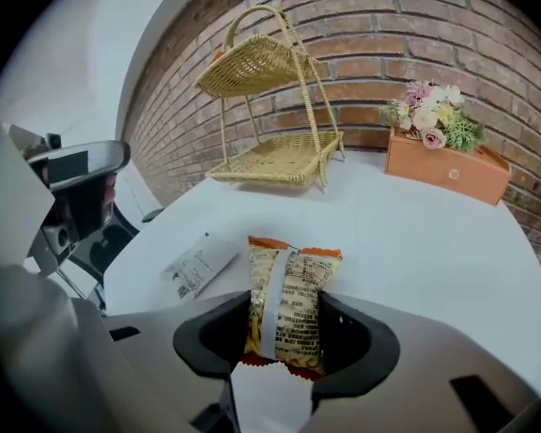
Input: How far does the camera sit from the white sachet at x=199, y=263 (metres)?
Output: Somewhere near 0.162 m.
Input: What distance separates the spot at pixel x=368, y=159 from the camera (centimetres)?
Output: Somewhere near 27.9 cm.
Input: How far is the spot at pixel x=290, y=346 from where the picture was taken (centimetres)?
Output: It's about 6.6 cm away.
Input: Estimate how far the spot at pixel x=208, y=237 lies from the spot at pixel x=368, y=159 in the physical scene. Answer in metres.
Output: 0.372 m
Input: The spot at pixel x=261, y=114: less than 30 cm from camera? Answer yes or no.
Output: No.
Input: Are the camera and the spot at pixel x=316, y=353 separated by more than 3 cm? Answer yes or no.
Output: Yes.
